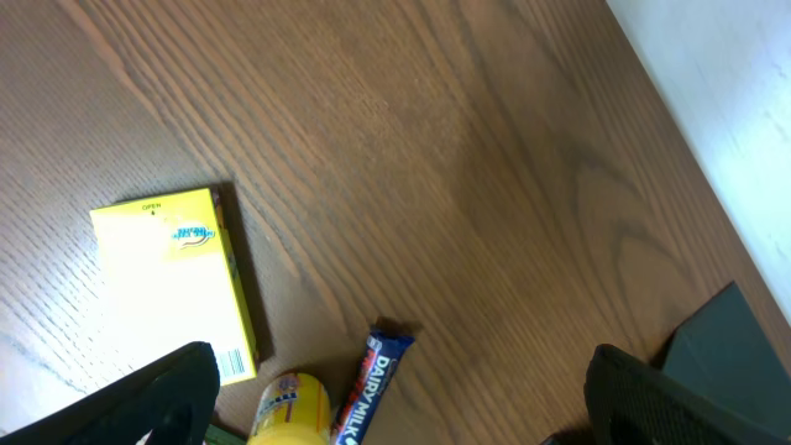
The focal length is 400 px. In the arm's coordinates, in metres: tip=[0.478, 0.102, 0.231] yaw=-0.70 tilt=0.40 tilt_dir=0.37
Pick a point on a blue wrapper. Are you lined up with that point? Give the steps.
Blue wrapper: pixel (388, 346)
Going straight down, the gripper lands at: (339, 231)
Gap right in the picture ≈ 0.038 m
Gap up in the picture ≈ -0.093 m
Picture right, in the arm's axes = (cos(yaw), sin(yaw)) = (cos(-0.70), sin(-0.70)) = (0.765, -0.644)
Picture up, in the arm's axes = (-sin(yaw), cos(yaw)) = (0.644, 0.765)
Move = gap right × picture right + gap up × picture up = 0.038 × (0.765, -0.644) + (-0.093) × (0.644, 0.765) = (-0.031, -0.096) m
Goal = tip + move = (0.478, 0.102) + (-0.031, -0.096) = (0.447, 0.006) m
Distance to move = √((-0.031)² + (-0.096)²) = 0.101 m
Lined up (within 0.02 m)? 0.101 ≥ 0.02, so no
